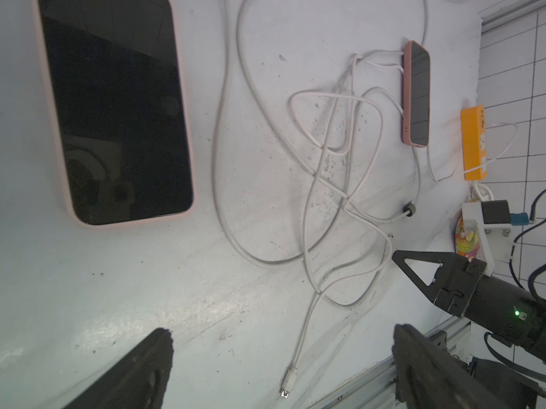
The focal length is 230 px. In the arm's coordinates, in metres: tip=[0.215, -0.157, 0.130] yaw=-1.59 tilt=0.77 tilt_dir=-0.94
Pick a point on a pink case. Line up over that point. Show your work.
Pink case: pixel (41, 50)
Spot straight below the gripper: (188, 268)
Error right in the image ≈ -0.080 m
Error up in the image ≈ 0.130 m
Image right, in the arm's axes = (cos(yaw), sin(yaw)) = (cos(-1.59), sin(-1.59)) = (-0.019, -1.000)
Image up, in the arm's axes = (-sin(yaw), cos(yaw)) = (1.000, -0.019)
Move = error right * image right + error up * image up = -0.080 * (-0.019, -1.000) + 0.130 * (1.000, -0.019) = (0.132, 0.078) m
Target = tip + move = (0.215, -0.157) + (0.132, 0.078) = (0.347, -0.079) m
Distance to move = sqrt(0.132^2 + 0.078^2) = 0.153 m
Lined up to begin with (within 0.02 m)? 0.153 >= 0.02, so no
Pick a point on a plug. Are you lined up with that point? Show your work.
Plug: pixel (291, 375)
Spot straight below the gripper: (188, 268)
Error right in the image ≈ 0.110 m
Error up in the image ≈ -0.133 m
Image right, in the arm's axes = (cos(yaw), sin(yaw)) = (cos(-1.59), sin(-1.59)) = (-0.019, -1.000)
Image up, in the arm's axes = (-sin(yaw), cos(yaw)) = (1.000, -0.019)
Move = error right * image right + error up * image up = 0.110 * (-0.019, -1.000) + (-0.133) * (1.000, -0.019) = (-0.135, -0.107) m
Target = tip + move = (0.215, -0.157) + (-0.135, -0.107) = (0.080, -0.264) m
Distance to move = sqrt((-0.135)^2 + (-0.107)^2) = 0.172 m
Lined up (within 0.02 m)? 0.172 >= 0.02, so no
